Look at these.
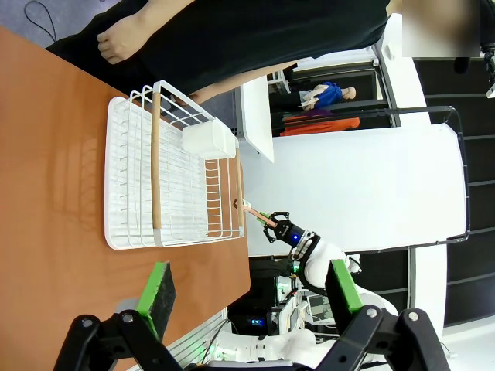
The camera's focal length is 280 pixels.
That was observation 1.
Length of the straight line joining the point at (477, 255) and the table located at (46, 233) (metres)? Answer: Around 4.47 m.
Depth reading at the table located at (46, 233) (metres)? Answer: Around 0.35 m.
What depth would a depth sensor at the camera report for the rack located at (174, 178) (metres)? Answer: Around 0.73 m.
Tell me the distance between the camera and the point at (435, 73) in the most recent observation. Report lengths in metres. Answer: Around 3.13 m.
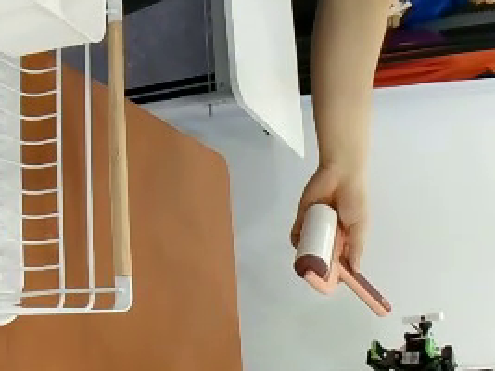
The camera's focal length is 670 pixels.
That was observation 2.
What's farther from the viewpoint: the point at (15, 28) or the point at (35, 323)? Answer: The point at (35, 323).
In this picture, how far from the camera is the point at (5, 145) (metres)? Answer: Around 0.63 m.
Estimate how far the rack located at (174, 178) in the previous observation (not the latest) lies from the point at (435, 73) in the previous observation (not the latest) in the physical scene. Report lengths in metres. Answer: Around 4.10 m.
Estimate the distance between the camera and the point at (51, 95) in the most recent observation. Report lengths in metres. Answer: Around 0.72 m.
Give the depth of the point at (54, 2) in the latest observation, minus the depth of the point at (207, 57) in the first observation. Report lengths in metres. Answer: -0.08 m.
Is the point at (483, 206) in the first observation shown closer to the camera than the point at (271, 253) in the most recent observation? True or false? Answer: False.
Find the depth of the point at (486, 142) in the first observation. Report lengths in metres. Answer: Around 2.88 m.
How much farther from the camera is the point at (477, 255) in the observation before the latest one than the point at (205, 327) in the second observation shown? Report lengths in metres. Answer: 1.85 m.
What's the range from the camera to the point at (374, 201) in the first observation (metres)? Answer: Around 1.57 m.
